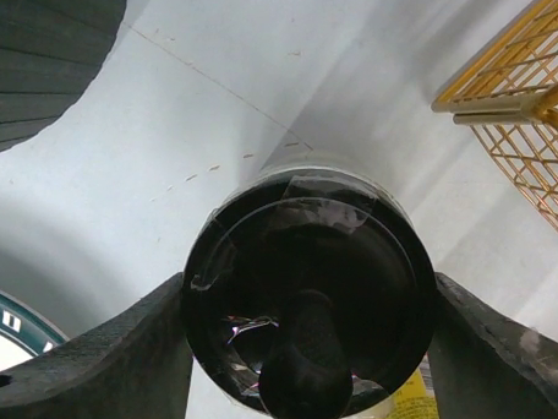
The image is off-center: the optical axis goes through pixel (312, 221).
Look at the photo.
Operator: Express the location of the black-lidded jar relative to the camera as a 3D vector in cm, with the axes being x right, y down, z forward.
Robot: (-0.1, 1.6, 11.9)
